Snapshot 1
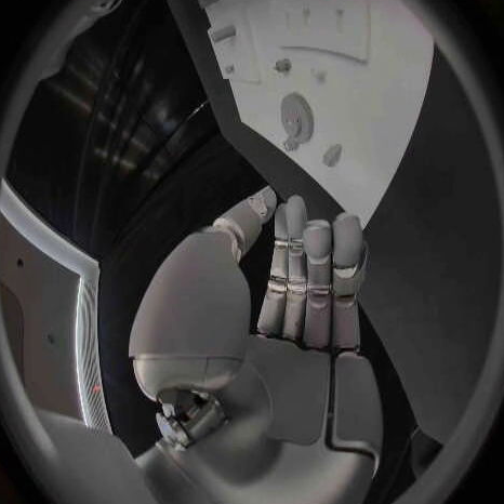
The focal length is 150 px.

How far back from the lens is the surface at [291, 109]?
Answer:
approx. 16.3 cm
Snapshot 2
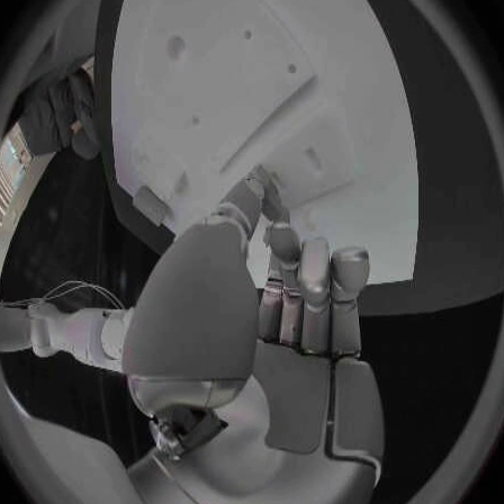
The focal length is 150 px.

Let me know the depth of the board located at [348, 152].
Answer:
approx. 8.9 cm
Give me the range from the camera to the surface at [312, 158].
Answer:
approx. 10.4 cm
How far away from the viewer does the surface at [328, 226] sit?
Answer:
approx. 15.4 cm
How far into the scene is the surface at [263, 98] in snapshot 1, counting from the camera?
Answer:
approx. 22.2 cm
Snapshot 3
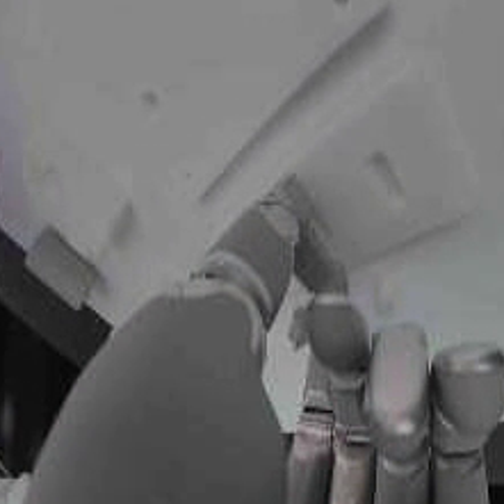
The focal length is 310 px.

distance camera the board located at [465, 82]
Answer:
approx. 8.7 cm
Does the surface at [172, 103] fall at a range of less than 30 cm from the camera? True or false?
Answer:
true
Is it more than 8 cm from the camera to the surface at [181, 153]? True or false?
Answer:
true
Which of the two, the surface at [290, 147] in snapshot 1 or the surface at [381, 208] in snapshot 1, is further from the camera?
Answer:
the surface at [290, 147] in snapshot 1
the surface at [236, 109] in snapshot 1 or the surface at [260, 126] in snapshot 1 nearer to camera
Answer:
the surface at [260, 126] in snapshot 1
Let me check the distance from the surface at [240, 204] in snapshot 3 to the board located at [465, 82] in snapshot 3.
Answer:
approx. 10.9 cm
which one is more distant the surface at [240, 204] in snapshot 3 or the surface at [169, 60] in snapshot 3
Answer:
the surface at [240, 204] in snapshot 3
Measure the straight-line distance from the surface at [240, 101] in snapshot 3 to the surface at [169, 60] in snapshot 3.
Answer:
approx. 3.3 cm
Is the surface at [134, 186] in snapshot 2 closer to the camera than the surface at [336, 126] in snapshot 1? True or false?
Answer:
false
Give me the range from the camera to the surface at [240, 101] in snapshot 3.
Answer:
approx. 12.0 cm
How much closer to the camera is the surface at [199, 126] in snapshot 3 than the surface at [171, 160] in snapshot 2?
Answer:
2.0 cm
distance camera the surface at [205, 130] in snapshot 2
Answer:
approx. 11.5 cm
